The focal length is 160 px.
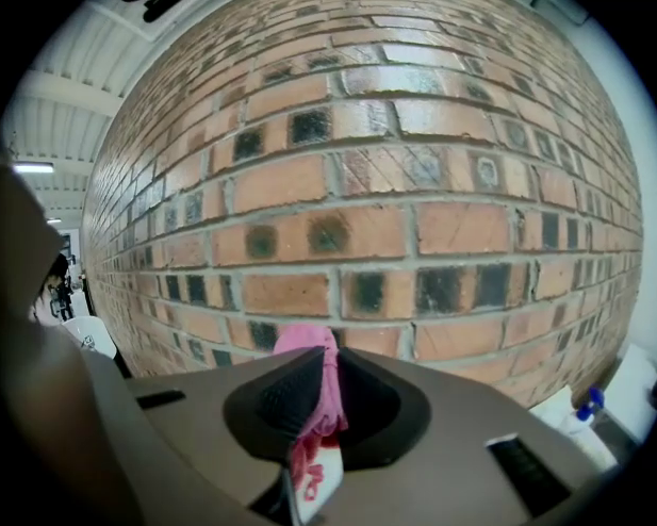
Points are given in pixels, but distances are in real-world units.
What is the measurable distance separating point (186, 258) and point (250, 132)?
0.199m

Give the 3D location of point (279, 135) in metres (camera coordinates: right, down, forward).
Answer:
(-0.055, -0.143, 0.149)

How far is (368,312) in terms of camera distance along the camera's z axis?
15.5cm

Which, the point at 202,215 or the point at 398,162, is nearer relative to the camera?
the point at 398,162

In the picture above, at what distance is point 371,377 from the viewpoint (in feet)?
0.230

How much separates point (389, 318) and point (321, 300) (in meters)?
0.072

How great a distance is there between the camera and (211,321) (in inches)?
8.06

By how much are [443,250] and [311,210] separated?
134 millimetres

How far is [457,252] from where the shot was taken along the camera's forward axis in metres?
0.130

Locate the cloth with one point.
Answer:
[329,392]

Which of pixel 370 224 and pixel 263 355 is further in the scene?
pixel 263 355

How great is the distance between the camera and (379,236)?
144 mm

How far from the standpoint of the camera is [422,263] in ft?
0.455

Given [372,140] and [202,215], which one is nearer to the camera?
[372,140]

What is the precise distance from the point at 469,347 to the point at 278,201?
0.890 ft

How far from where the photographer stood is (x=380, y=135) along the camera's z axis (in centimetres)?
13.0

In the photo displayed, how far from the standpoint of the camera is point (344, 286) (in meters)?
0.156

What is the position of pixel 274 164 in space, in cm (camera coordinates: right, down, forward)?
(-5.9, -10.7, 15.4)
